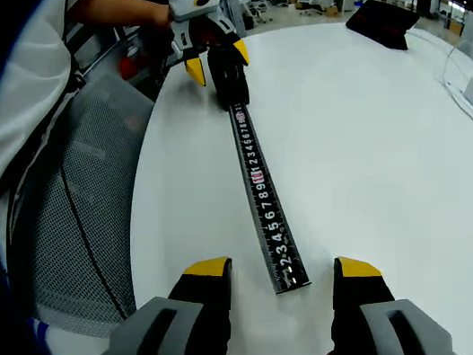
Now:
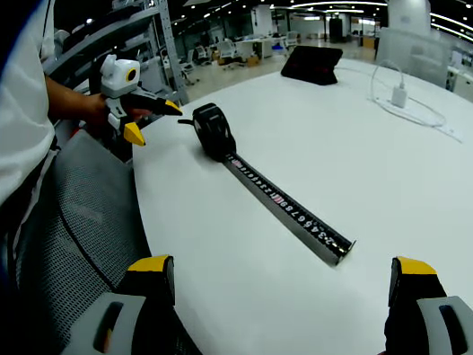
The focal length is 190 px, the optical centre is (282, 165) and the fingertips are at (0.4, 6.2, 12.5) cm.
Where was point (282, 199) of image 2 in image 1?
[262, 178]
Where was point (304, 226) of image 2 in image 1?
[267, 227]
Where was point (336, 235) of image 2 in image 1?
[296, 258]
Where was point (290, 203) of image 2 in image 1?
[268, 188]
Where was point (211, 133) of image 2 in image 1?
[221, 77]
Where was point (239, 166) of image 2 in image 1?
[240, 121]
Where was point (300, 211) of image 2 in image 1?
[273, 204]
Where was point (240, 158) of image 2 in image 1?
[246, 111]
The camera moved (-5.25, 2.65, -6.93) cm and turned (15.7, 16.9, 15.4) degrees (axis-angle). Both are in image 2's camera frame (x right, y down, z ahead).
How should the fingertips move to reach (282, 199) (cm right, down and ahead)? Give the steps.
In image 1: (262, 178)
Lens distortion: small
With the camera's turn undone = (262, 178) rotated by (-15.7, -16.9, -15.4) degrees = (211, 250)
Parallax in x = 211 - 282 = -71 px
Pixels from centre = 211 - 282 = -71 px
Depth = (focal length × move right - pixels from centre × move ahead) / parallax = (190 × (-5.25) - (-71) × (-6.93)) / (-71) = (-997.5 - 492.03) / (-71) = -1489.53 / (-71) = 21.0 cm
Right of the camera = (x - centre x) × depth / focal length = (282 - 282) × 21.0 / 190 = 0.0 cm
Down from the camera = (y - centre y) × depth / focal length = (199 - 165) × 21.0 / 190 = 3.8 cm
Offset = (right, down, depth) - fingertips = (0.0, 3.8, 21.0) - (0.4, 6.2, 12.5) = (-0.4, -2.4, 8.5) cm
Would the fingertips close on that exact spot? no
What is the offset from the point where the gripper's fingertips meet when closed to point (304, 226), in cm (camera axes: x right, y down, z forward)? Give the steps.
In image 1: (267, 227)
Lens distortion: small
With the camera's turn undone = (267, 227) rotated by (-15.7, -16.9, -15.4) degrees = (230, 309)
Parallax in y = 309 - 226 = 83 px
Pixels from centre = 309 - 165 = 144 px
Depth = (focal length × move down - pixels from centre × move ahead) / parallax = (190 × 2.65 - 144 × (-6.93)) / 83 = (503.5 - (-997.92)) / 83 = 1501.42 / 83 = 18.1 cm
Right of the camera ≈ 2.2 cm
Down from the camera ≈ 6.0 cm
Offset = (right, down, depth) - fingertips = (2.2, 6.0, 18.1) - (0.4, 6.2, 12.5) = (1.8, -0.2, 5.6) cm
Would the fingertips close on that exact spot? no
